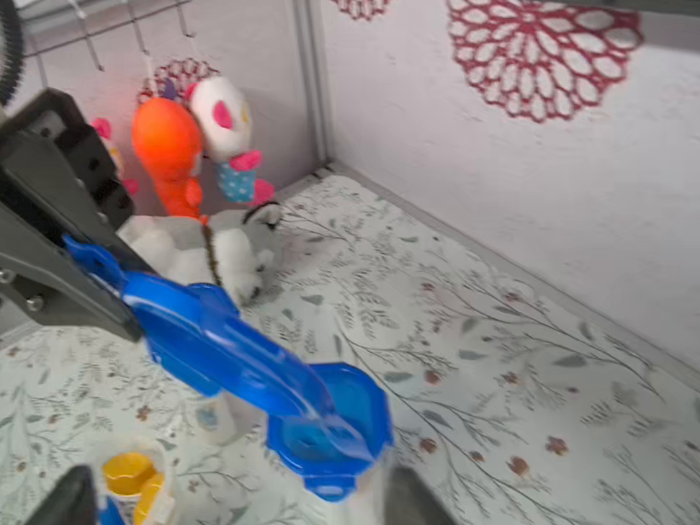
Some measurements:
what is distance of the spot at [73, 375] to the camera
(Unit: cm) Return JSON. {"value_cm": 58.0}
What's the camera's distance to the spot at [154, 377], in cm? Return JSON. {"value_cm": 57.2}
Give the depth of the spot at [215, 423] relative to the camera. (Unit: cm) Return JSON. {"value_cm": 48.2}
Check if the spot at [474, 428] is closer to camera than the spot at [490, 276]. Return JSON. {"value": true}
Estimate depth: the spot at [256, 459]. (Unit: cm) Return JSON. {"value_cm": 49.6}
Work out how far the spot at [518, 454] is from the camera's viewpoint. (Unit: cm) Return JSON. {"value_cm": 49.6}
Distance, the spot at [73, 375] to the spot at [474, 428], in cm? Return JSON. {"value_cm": 47.6}
Let me check the distance from the spot at [518, 454] to the spot at [256, 459]. (Unit: cm) Return JSON. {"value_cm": 24.3}
